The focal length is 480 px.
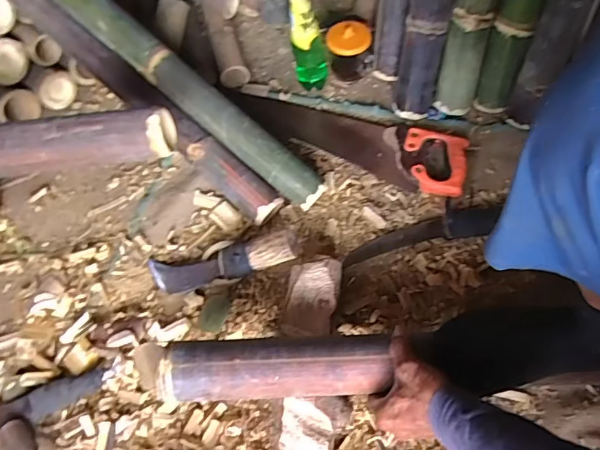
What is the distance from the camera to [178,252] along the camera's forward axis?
778 millimetres

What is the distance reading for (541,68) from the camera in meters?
0.727

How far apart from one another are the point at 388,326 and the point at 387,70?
468mm

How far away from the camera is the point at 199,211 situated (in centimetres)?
80.5

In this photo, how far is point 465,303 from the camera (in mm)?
678

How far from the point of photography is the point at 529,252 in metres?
0.372

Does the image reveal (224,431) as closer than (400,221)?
Yes

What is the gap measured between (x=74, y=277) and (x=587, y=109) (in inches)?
29.49

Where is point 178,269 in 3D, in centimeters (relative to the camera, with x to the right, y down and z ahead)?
(-18.0, 6.6, 74.4)

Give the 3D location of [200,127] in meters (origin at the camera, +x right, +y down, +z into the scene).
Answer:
(-0.152, -0.151, 0.768)

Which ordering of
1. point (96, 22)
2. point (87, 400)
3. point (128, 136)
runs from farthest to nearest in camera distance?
point (96, 22) > point (87, 400) > point (128, 136)

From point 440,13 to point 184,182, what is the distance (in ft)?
1.620

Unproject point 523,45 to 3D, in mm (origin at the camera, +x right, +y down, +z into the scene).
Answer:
(350, -281, 733)

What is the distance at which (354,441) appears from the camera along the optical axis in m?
0.616

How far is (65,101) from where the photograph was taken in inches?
36.92

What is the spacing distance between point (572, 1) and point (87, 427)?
874 mm

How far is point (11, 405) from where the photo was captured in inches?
26.78

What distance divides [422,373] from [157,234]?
482 millimetres

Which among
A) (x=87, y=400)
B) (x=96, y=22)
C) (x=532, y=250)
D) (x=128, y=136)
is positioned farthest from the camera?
(x=96, y=22)

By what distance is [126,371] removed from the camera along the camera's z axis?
0.682 m

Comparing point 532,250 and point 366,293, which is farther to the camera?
point 366,293

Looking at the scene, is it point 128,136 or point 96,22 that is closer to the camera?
point 128,136

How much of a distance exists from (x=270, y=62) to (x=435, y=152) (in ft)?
1.241
